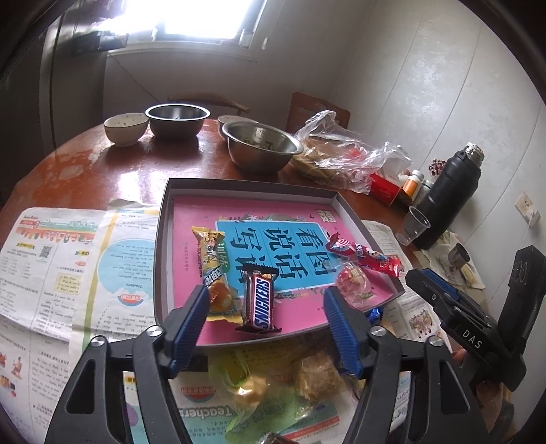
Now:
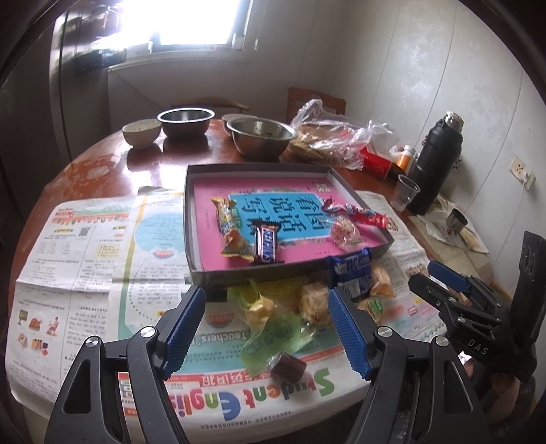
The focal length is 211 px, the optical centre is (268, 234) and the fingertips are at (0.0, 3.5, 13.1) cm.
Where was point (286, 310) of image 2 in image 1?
[279, 387]
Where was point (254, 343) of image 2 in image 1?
[241, 423]
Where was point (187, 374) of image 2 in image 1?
out of view
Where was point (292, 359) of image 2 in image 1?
[283, 440]
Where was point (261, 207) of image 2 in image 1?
[255, 242]
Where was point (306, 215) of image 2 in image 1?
[308, 254]
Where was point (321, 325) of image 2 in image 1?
[319, 403]
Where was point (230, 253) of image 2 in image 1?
[213, 315]
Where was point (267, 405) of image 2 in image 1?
out of view
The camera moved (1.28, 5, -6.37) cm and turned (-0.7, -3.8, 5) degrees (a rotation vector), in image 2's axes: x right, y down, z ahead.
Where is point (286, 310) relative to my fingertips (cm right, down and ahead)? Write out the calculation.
In image 1: (279, 387)
Lens distortion: too large to triangulate
Depth ~ 21.5 cm
Right of the camera ~ 1.8 cm
Down from the camera ~ 8.1 cm
From the fingertips = (right, down, depth) - fingertips = (1.8, 8.1, 21.5) - (0.0, 3.5, 13.1) = (1.8, 4.6, 8.4) cm
Between the fingers? no
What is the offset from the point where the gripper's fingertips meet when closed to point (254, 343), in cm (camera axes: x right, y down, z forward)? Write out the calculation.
In image 1: (241, 423)
Lens distortion: too large to triangulate
Depth ~ 19.1 cm
Right of the camera ~ -1.4 cm
Down from the camera ~ 10.9 cm
From the fingertips = (right, down, depth) - fingertips = (-1.4, 10.9, 19.1) - (0.0, 3.5, 13.1) = (-1.4, 7.4, 6.0) cm
Between the fingers? no
